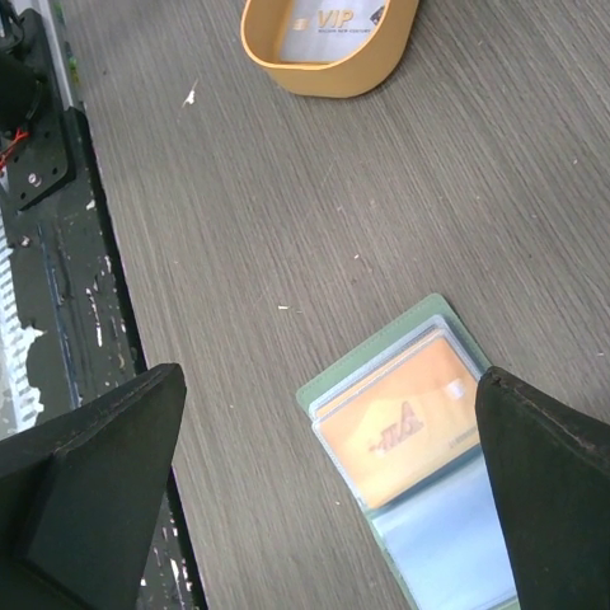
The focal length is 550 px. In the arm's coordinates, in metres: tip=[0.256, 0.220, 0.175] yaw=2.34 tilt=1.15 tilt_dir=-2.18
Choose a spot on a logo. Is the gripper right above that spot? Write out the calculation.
Logo: at (408, 426)
Going straight down, the gripper lands at: (441, 409)
Offset right in the image ≈ -0.018 m
Offset up in the image ≈ -0.008 m
Image right, in the arm's axes = (cos(yaw), sin(yaw)) = (cos(2.34), sin(2.34)) = (-0.696, 0.718)
Image up, in the arm's axes = (-sin(yaw), cos(yaw)) = (-0.718, -0.696)
Move = offset right × image right + offset up × image up = -0.018 × (-0.696, 0.718) + (-0.008) × (-0.718, -0.696) = (0.018, -0.007) m
New position = tip + move = (0.256, 0.220) + (0.018, -0.007) = (0.274, 0.213) m
Length of the move = √(0.018² + (-0.007)²) = 0.019 m
Lined up (within 0.02 m)? 0.019 < 0.02, so yes
